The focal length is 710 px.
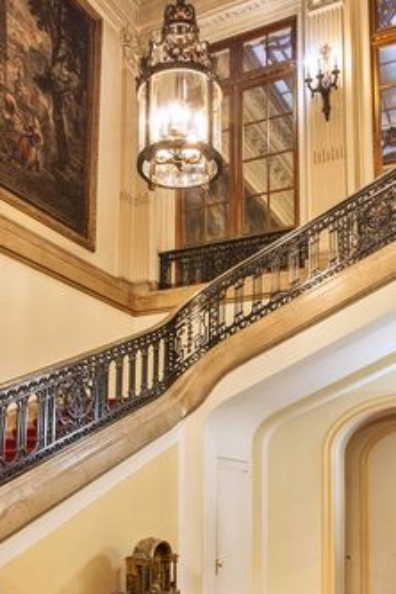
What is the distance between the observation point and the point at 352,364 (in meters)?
7.27

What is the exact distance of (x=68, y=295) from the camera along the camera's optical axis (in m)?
8.85

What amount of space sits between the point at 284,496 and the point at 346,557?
158 centimetres

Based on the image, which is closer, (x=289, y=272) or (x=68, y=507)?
(x=68, y=507)

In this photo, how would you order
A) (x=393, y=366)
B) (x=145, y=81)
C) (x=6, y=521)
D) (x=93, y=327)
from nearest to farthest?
1. (x=6, y=521)
2. (x=145, y=81)
3. (x=393, y=366)
4. (x=93, y=327)

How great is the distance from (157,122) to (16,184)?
132 inches

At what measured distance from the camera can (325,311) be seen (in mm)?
6524

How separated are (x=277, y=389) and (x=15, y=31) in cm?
519

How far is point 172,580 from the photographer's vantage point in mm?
5698

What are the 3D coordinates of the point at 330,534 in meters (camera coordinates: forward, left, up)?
(7.56, -1.46, -2.60)

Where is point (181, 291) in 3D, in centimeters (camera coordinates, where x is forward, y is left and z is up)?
(987, 23, 6)

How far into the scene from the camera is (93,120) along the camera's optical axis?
986cm

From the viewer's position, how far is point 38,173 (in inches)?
341

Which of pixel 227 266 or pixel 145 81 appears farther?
pixel 227 266

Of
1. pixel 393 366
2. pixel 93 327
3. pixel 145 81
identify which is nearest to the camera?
pixel 145 81

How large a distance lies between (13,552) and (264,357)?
122 inches

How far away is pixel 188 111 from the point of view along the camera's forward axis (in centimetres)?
530

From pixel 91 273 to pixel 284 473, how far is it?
11.7 feet

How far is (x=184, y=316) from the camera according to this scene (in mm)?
7248

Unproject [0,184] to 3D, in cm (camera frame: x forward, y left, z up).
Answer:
(798, 218, 123)

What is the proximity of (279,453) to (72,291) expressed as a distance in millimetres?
3258

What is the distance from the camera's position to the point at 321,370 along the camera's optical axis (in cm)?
712
